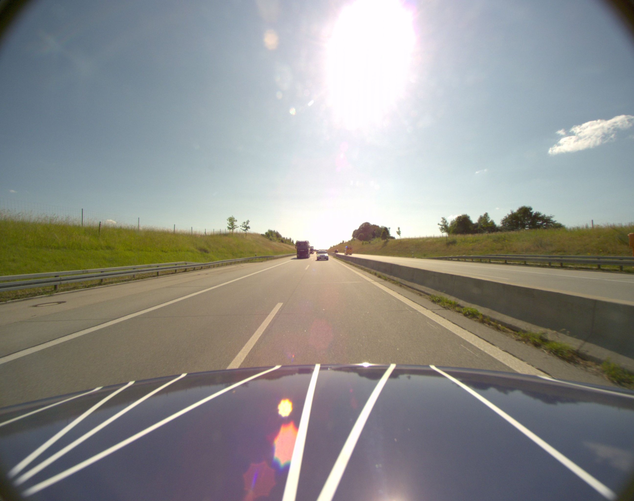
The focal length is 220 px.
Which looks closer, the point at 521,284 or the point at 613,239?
the point at 521,284

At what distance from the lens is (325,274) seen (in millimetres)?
15006

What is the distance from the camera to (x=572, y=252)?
61.4 ft

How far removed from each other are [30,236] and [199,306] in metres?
13.2

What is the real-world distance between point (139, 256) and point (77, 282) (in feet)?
26.9

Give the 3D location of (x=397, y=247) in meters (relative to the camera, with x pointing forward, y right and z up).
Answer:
(64.60, 22.85, 1.58)

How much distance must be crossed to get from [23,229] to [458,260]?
37575 mm

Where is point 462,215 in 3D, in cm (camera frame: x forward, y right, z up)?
(7171, 4650, 1196)

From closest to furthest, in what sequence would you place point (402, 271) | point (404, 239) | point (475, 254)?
point (402, 271), point (475, 254), point (404, 239)

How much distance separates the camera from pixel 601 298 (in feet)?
23.8

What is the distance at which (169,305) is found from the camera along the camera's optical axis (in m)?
7.46

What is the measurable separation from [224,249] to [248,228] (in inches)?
961

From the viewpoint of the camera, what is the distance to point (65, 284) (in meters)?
9.68

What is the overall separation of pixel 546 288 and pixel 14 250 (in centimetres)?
2437

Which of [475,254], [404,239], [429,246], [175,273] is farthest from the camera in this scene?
[404,239]

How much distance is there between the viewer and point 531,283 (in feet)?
33.7

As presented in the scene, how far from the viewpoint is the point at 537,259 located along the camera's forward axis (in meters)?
17.8

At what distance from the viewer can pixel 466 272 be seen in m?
15.6

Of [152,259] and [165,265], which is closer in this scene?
[165,265]

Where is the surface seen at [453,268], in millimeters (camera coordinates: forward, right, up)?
(17913, 10864, -1291)

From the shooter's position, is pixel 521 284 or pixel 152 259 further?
pixel 152 259

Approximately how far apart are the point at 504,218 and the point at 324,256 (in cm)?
6981

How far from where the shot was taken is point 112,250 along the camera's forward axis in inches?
631
